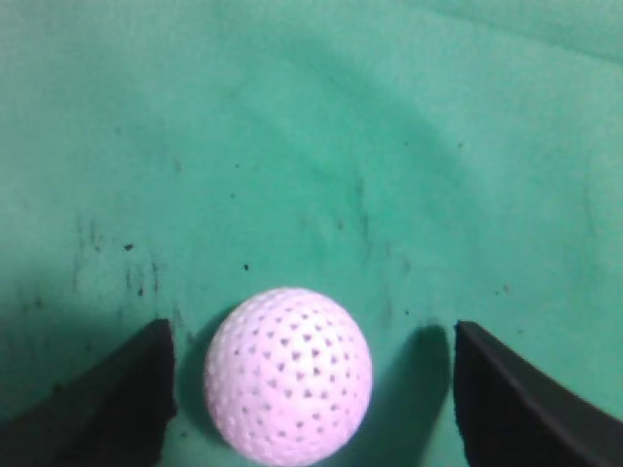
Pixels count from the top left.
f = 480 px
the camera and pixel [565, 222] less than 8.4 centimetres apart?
No

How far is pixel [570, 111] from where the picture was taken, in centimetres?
13.2 centimetres

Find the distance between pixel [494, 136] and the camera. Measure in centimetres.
13.3 centimetres

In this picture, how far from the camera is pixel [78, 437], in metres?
0.070 metres

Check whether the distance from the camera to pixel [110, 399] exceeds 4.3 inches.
No

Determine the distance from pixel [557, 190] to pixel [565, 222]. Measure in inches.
0.4 inches

